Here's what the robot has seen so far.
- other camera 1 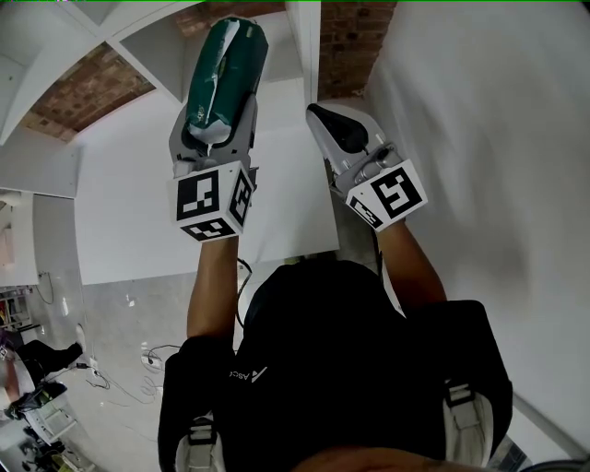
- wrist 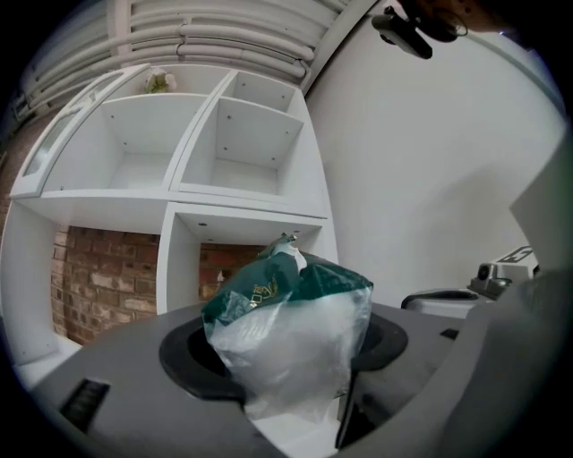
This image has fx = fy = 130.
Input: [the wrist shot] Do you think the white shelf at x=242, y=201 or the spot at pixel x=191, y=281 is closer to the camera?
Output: Looks like the white shelf at x=242, y=201.
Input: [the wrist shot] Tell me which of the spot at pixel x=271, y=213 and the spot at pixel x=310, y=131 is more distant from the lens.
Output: The spot at pixel x=310, y=131 is more distant.
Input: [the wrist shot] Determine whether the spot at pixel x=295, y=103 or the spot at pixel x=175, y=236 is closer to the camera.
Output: Should be the spot at pixel x=175, y=236.
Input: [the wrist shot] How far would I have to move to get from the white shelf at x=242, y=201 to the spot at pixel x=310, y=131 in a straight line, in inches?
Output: Straight line: 12.8 inches.
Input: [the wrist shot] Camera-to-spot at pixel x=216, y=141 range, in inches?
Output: It's 15.2 inches away.
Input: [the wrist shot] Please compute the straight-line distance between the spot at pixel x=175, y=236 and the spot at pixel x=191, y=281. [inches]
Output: Roughly 5.8 inches in a straight line.
